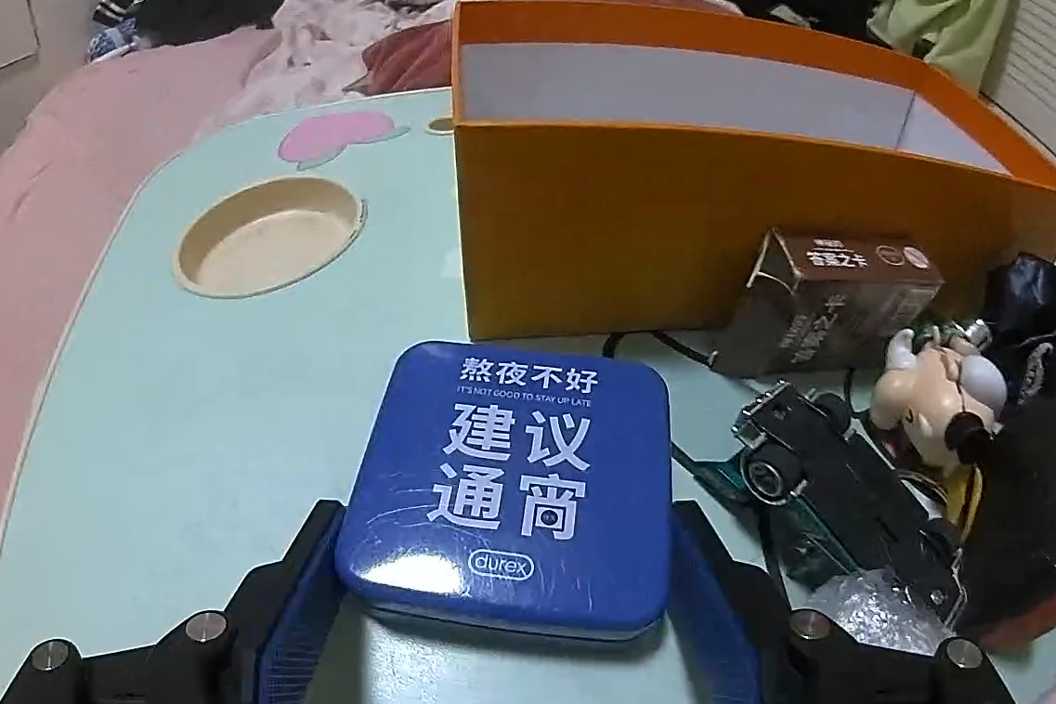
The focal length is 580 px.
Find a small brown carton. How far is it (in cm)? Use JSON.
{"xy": [840, 293], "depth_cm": 13.0}
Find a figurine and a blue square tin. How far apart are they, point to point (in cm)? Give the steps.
Figurine: at (943, 385), depth ~ 11.9 cm
Blue square tin: at (515, 478), depth ~ 11.3 cm
Offset across the image ~ 11.5 cm
Depth offset = 11.9 - 11.3 = 0.6 cm
Total distance = sqrt(offset across the image**2 + depth offset**2) = sqrt(11.5**2 + 0.6**2) = 11.5 cm
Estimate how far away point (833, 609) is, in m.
0.093
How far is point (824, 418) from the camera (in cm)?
11.6
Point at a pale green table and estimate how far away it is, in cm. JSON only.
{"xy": [153, 450], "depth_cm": 14.2}
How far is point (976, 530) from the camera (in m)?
0.107
